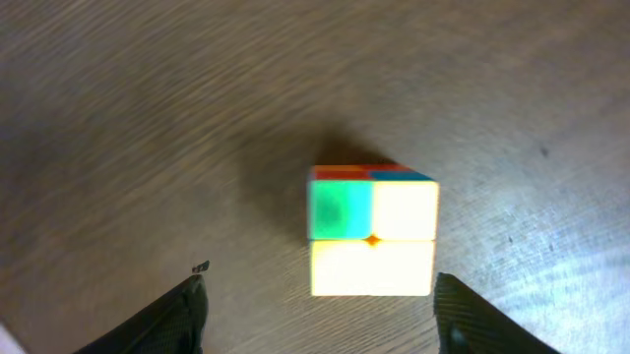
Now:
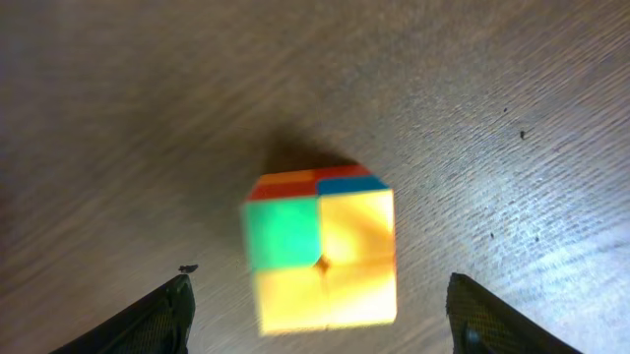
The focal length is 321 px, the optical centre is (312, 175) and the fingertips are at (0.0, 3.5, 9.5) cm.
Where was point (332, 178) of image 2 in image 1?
[381, 170]
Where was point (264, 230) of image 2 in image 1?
[325, 205]
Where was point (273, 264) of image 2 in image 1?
[329, 235]
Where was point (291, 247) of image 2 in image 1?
[347, 222]
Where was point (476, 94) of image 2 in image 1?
[508, 114]
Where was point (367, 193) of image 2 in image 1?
[417, 182]
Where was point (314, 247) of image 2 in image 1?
[367, 223]
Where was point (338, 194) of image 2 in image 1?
[391, 181]
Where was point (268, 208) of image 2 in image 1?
[331, 187]
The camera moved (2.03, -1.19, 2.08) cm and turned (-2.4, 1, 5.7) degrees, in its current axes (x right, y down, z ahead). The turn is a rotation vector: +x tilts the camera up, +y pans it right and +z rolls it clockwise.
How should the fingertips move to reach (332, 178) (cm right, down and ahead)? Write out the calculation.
In image 1: (381, 170)
Lens distortion: small
Corrected for the turn = (381, 170) rotated by (2.4, -1, -5.7) degrees = (374, 150)
Disparity in x = 374 - 332 = 42 px
Pixels from centre = 374 - 312 = 62 px
Depth = (focal length × move right - pixels from centre × move ahead) / disparity = (321 × 2.03 - 62 × 2.08) / 42 = (651.63 - 128.96) / 42 = 522.67 / 42 = 12.4 cm
Right of the camera = (x - centre x) × depth / focal length = (332 - 312) × 12.4 / 321 = 0.8 cm
Down from the camera = (y - centre y) × depth / focal length = (178 - 175) × 12.4 / 321 = 0.1 cm
From the fingertips = (right, down, depth) - fingertips = (0.8, 0.1, 12.4) - (0.0, 3.5, 9.5) = (0.8, -3.4, 2.9) cm
Is that point where the fingertips would close? no
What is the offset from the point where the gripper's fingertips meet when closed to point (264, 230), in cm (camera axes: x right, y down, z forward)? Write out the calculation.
In image 1: (325, 205)
Lens distortion: small
Corrected for the turn = (325, 205) rotated by (2.4, -1, -5.7) degrees = (322, 190)
Disparity in x = 322 - 264 = 58 px
Pixels from centre = 322 - 312 = 10 px
Depth = (focal length × move right - pixels from centre × move ahead) / disparity = (321 × 2.03 - 10 × 2.08) / 58 = (651.63 - 20.8) / 58 = 630.83 / 58 = 10.9 cm
Right of the camera = (x - centre x) × depth / focal length = (264 - 312) × 10.9 / 321 = -1.6 cm
Down from the camera = (y - centre y) × depth / focal length = (230 - 175) × 10.9 / 321 = 1.9 cm
From the fingertips = (right, down, depth) - fingertips = (-1.6, 1.9, 10.9) - (0.0, 3.5, 9.5) = (-1.6, -1.6, 1.4) cm
Is that point where the fingertips would close? no
